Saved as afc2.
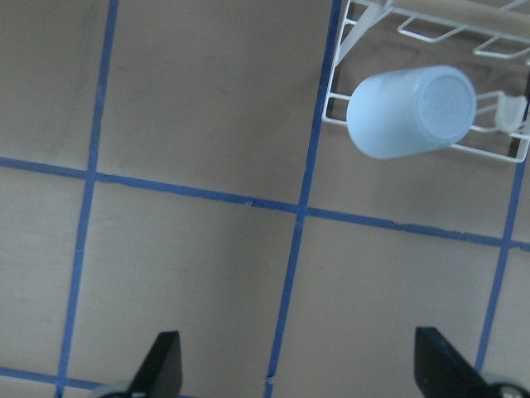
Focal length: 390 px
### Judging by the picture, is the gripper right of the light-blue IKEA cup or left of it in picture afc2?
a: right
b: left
b

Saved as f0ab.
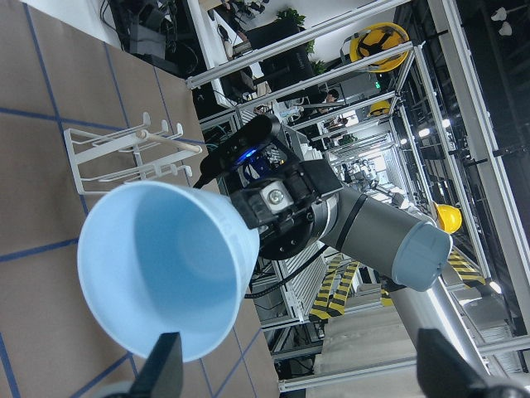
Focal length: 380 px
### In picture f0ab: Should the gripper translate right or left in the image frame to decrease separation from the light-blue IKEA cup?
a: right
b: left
b

